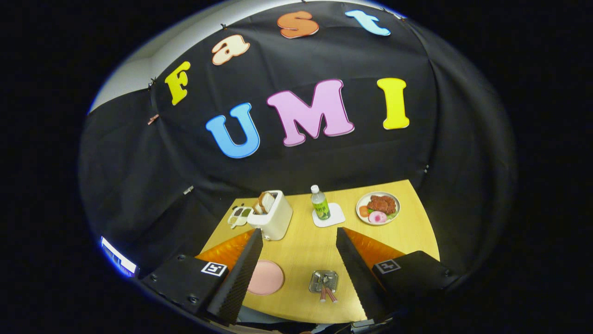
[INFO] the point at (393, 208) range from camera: 21.6 in
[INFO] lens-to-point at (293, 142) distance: 30.9 in
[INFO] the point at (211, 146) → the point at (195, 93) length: 17.0 in
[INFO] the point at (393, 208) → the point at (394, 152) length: 14.8 in
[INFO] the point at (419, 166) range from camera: 29.6 in
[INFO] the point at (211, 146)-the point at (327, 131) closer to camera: The point at (327, 131)
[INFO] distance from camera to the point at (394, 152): 28.8 in
